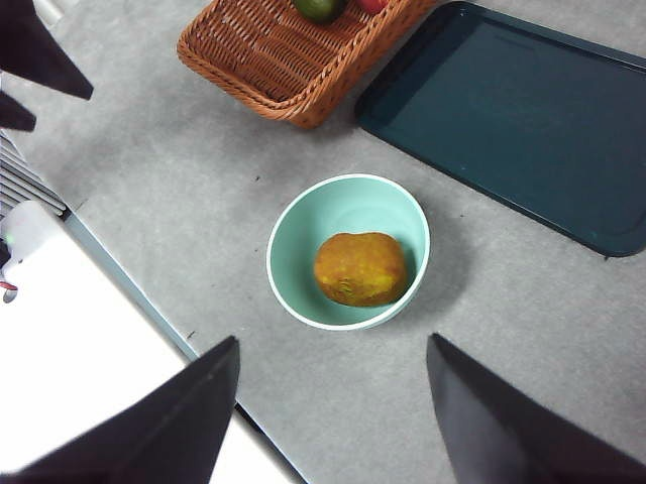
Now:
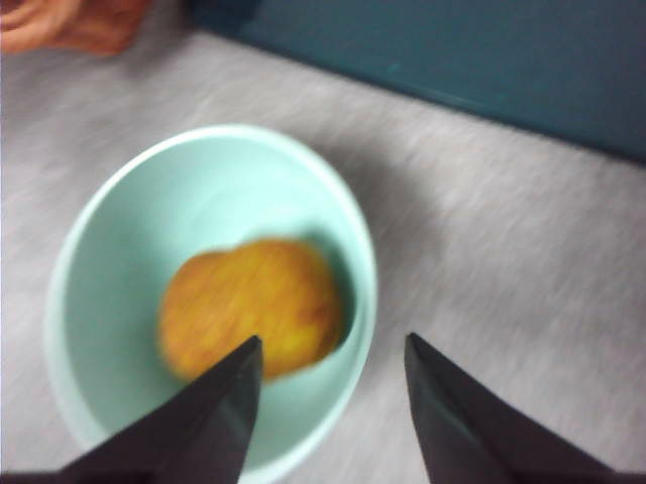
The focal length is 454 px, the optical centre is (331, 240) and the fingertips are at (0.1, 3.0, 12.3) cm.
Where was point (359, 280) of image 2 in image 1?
[420, 265]
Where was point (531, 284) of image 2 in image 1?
[513, 293]
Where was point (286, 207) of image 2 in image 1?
[389, 222]
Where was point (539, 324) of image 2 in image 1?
[513, 314]
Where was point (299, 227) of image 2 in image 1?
[394, 234]
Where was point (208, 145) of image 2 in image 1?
[357, 181]
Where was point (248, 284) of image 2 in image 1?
[365, 248]
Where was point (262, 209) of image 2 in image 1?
[375, 221]
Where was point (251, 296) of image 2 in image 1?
[366, 254]
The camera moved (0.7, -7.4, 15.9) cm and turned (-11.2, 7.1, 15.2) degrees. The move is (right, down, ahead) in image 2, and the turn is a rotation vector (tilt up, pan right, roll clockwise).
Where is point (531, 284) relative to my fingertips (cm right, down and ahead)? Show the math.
In image 1: (513, 293)
Lens distortion: small
Without the rotation = (513, 293) rotated by (11.2, -7.1, -15.2) degrees = (447, 164)
Parallax in y = 164 - 284 = -120 px
Pixels from centre = 164 - 240 = -76 px
Depth = (focal length * move down - pixels from centre * move ahead) / parallax = (454 * (-7.4) - (-76) * 15.9) / (-120) = (-3359.6 - (-1208.4)) / (-120) = -2151.2 / (-120) = 17.9 cm
Right of the camera = (x - centre x) * depth / focal length = (531 - 331) * 17.9 / 454 = 7.9 cm
Down from the camera = (y - centre y) * depth / focal length = (284 - 240) * 17.9 / 454 = 1.7 cm
Offset = (right, down, depth) - fingertips = (7.9, 1.7, 17.9) - (0.1, 3.0, 12.3) = (7.8, -1.3, 5.6) cm
Is that point where the fingertips would close? no
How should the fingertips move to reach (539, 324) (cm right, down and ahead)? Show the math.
In image 1: (513, 314)
Lens distortion: small
Without the rotation = (513, 314) rotated by (11.2, -7.1, -15.2) degrees = (451, 184)
Parallax in y = 184 - 324 = -140 px
Pixels from centre = 184 - 240 = -56 px
Depth = (focal length * move down - pixels from centre * move ahead) / parallax = (454 * (-7.4) - (-56) * 15.9) / (-140) = (-3359.6 - (-890.4)) / (-140) = -2469.2 / (-140) = 17.6 cm
Right of the camera = (x - centre x) * depth / focal length = (539 - 331) * 17.6 / 454 = 8.1 cm
Down from the camera = (y - centre y) * depth / focal length = (324 - 240) * 17.6 / 454 = 3.3 cm
Offset = (right, down, depth) - fingertips = (8.1, 3.3, 17.6) - (0.1, 3.0, 12.3) = (8.0, 0.3, 5.3) cm
Is that point where the fingertips would close? no
